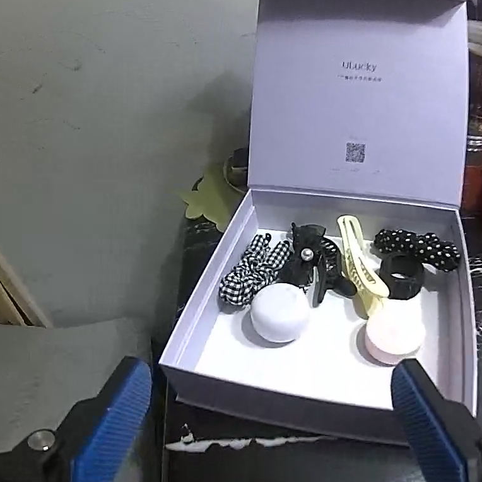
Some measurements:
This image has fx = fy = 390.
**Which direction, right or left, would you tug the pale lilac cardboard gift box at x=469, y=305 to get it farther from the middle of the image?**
right

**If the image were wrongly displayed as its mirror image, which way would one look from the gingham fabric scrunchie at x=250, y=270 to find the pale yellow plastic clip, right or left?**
left

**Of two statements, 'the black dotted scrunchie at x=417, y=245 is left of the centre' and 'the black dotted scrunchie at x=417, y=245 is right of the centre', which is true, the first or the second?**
the second

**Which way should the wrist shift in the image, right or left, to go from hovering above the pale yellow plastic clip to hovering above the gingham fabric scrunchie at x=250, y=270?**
left

